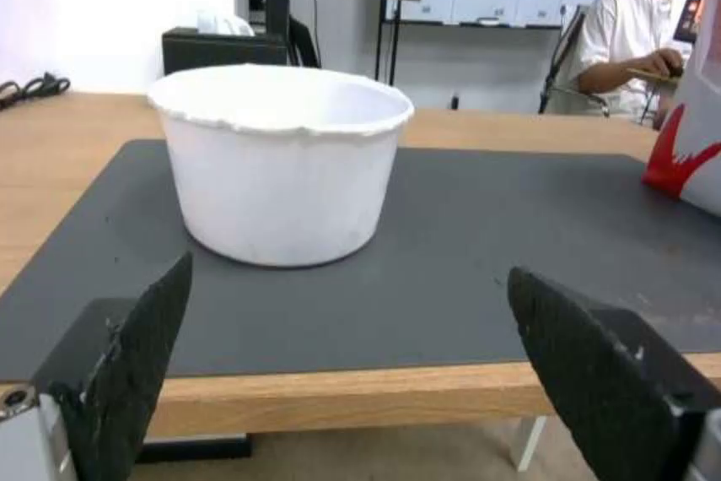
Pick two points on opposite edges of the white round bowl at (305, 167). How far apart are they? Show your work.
Actual span ≈ 18.7 cm
Edge pixels: (170, 160), (390, 172)
Span in the image = √((390 − 170)² + (172 − 160)²) = 220 px
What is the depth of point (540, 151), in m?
0.67
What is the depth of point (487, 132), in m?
0.74
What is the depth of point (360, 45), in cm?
295.2
